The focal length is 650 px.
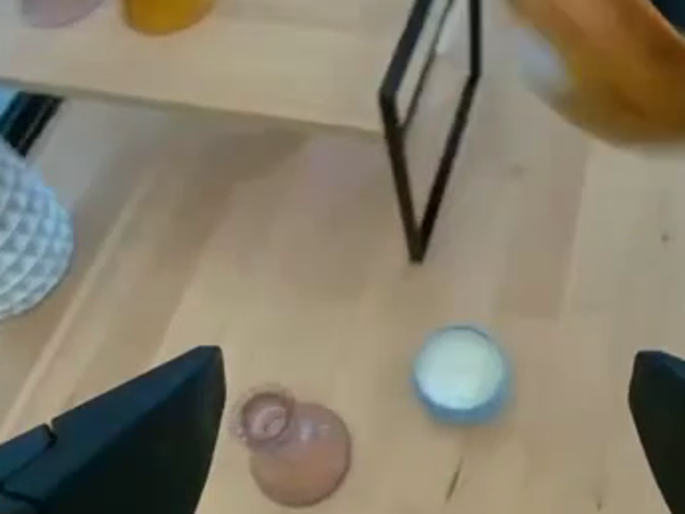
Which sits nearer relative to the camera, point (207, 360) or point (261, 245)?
point (207, 360)

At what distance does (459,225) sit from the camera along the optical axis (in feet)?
1.671

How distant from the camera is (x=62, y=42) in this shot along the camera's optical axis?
468mm

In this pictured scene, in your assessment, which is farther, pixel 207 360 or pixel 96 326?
pixel 96 326

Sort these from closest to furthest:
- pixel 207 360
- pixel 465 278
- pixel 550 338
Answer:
pixel 207 360 → pixel 550 338 → pixel 465 278

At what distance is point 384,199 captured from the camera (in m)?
0.535

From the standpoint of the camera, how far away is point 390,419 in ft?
1.447

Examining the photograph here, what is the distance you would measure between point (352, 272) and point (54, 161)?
32.3 centimetres

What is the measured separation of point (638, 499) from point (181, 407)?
0.386 m

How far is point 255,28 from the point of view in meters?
0.444

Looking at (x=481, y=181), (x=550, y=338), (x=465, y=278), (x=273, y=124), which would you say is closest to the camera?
(x=273, y=124)

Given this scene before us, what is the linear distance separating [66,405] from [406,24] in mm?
371

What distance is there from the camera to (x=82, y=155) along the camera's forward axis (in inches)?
24.44

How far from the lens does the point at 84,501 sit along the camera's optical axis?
6.6cm

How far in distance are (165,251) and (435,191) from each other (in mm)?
231

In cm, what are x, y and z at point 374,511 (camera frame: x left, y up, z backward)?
(-2.1, -16.5, -41.3)

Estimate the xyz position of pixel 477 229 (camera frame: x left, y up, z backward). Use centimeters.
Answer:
(-10.7, 2.2, -50.5)

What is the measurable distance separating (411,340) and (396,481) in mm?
100

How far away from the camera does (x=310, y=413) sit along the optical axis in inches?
16.79

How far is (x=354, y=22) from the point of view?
43.2cm

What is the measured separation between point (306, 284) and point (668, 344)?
10.46 inches

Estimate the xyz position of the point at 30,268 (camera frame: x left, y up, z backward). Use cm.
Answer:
(24.7, -1.0, -51.8)
